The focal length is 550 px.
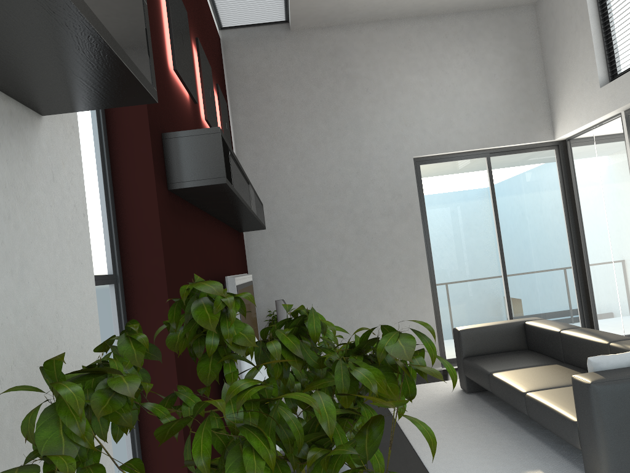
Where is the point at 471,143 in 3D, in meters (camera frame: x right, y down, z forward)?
(2.00, -1.19, 6.98)

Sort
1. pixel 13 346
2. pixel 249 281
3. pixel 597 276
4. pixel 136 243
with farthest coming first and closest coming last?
pixel 597 276
pixel 249 281
pixel 136 243
pixel 13 346

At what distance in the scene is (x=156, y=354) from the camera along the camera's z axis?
41.1 inches

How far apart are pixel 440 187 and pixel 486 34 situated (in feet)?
6.78

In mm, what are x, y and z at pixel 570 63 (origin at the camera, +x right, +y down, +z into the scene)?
(3008, -2031, 6420)

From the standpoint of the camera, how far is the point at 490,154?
280 inches

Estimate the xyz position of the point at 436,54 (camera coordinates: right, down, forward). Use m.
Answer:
(1.57, -2.34, 7.03)

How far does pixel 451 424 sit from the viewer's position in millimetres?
4652

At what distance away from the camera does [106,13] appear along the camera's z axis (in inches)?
42.8

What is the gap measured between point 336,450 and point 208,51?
213 inches

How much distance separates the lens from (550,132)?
7.02 metres

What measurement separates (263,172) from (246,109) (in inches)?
32.3

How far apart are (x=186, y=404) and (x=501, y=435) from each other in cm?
391

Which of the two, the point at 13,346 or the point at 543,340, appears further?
the point at 543,340

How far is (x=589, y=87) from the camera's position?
609 cm

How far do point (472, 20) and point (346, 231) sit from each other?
10.5 ft

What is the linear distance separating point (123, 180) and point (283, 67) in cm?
479

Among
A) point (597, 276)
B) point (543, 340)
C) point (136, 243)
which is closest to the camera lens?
point (136, 243)

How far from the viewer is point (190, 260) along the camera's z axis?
3.20m

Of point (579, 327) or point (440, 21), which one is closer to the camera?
point (579, 327)

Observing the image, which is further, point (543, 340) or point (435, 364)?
point (435, 364)

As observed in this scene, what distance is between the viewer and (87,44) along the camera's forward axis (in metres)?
1.06

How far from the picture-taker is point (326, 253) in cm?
685
